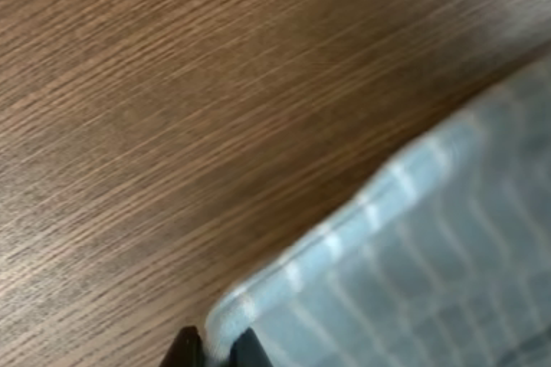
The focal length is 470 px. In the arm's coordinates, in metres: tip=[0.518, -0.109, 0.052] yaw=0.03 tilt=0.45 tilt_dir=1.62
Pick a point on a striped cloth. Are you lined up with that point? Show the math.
Striped cloth: at (461, 317)
Where the gripper would land: (219, 285)
Gap right in the image ≈ 0.076 m
Gap up in the image ≈ -0.007 m
Image right, in the arm's axes = (cos(yaw), sin(yaw)) = (cos(0.03), sin(0.03)) = (1.000, 0.030)
Image up, in the arm's axes = (-sin(yaw), cos(yaw)) = (-0.030, 1.000)
Move = gap right × image right + gap up × image up = 0.076 × (1.000, 0.030) + (-0.007) × (-0.030, 1.000) = (0.076, -0.005) m
Goal = tip + move = (0.518, -0.109) + (0.076, -0.005) = (0.594, -0.114) m
Length of the move = √(0.076² + (-0.005)²) = 0.076 m
Lined up (within 0.02 m)? 0.076 ≥ 0.02, so no
